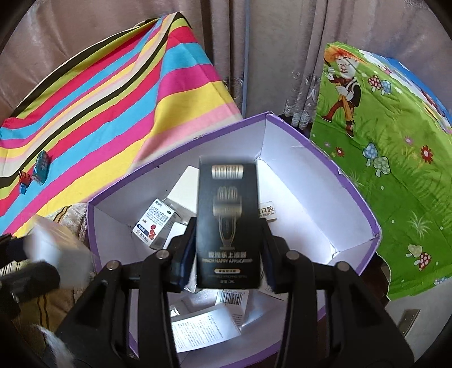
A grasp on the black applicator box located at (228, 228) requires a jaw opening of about 1.4 in.
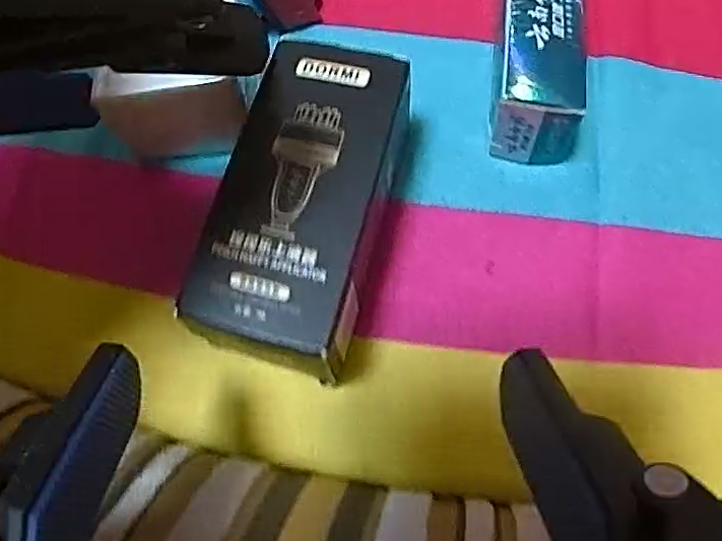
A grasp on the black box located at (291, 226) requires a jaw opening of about 1.6 in.
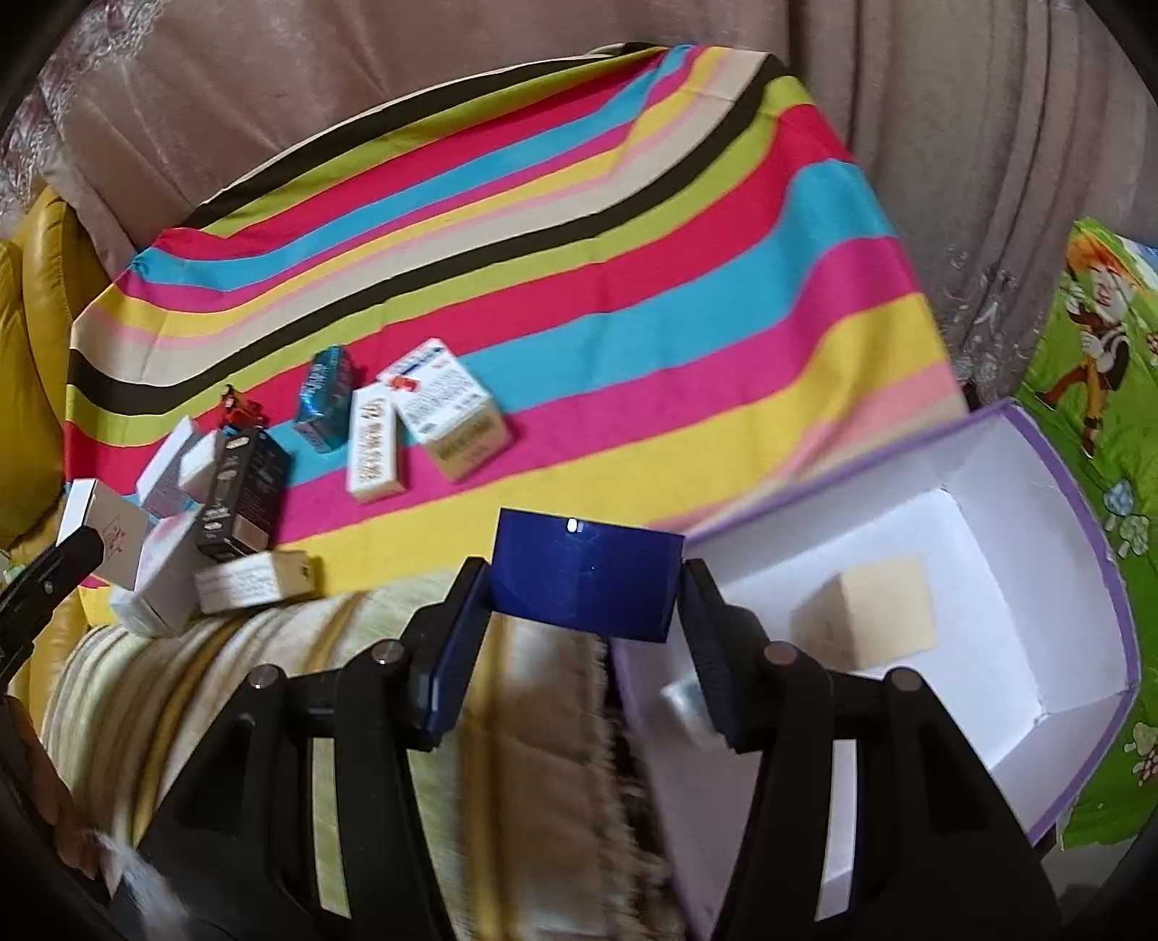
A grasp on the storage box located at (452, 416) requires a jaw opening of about 1.6 in.
